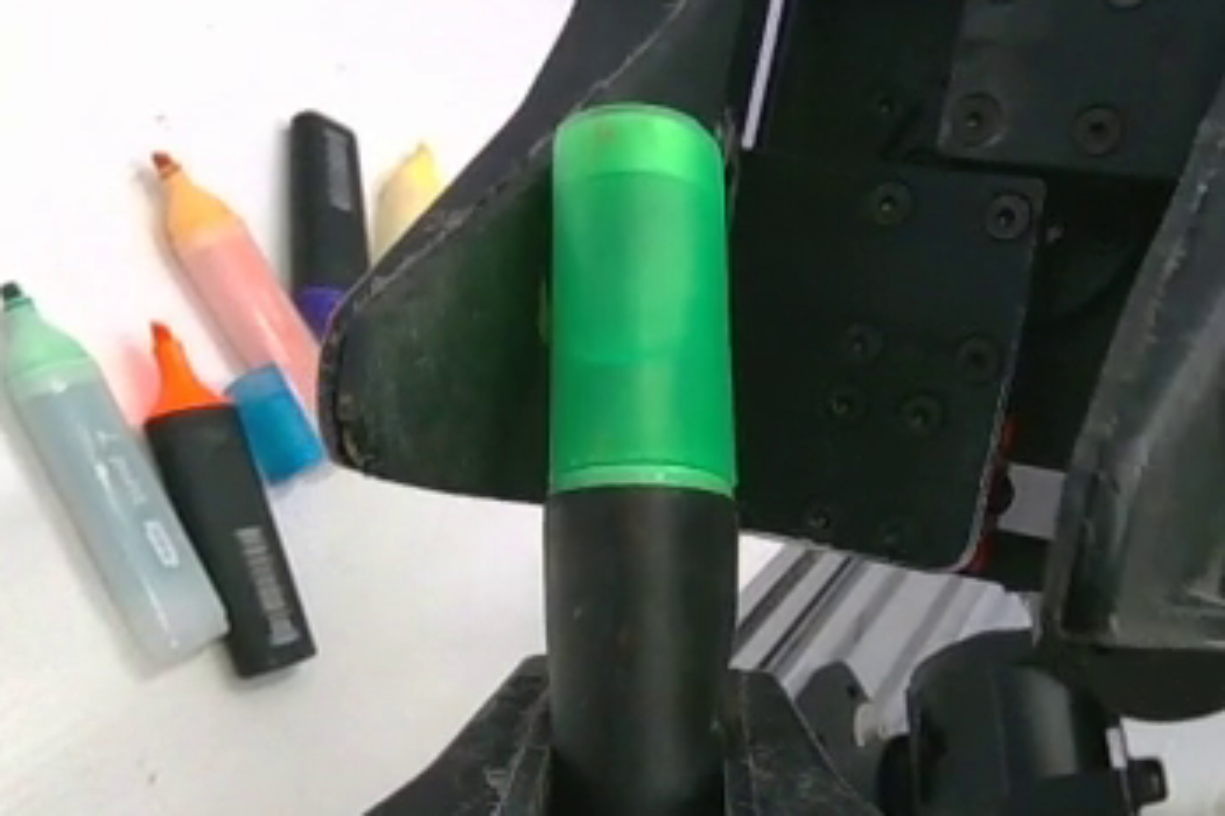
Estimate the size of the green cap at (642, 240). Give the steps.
Real size ≈ 3.5 cm
Edges: (642, 106), (642, 485)
Apparent size = 485 - 106 = 379 px
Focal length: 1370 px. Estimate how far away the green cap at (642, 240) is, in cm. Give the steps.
Distance from the camera = focal length * real size / apparent size = 1370 * 3.5 / 379 = 12.7 cm
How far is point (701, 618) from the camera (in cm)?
11.7
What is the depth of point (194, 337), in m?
0.390
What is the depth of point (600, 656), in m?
0.114
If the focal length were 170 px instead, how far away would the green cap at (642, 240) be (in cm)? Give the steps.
Distance from the camera = focal length * real size / apparent size = 170 * 3.5 / 379 = 1.6 cm
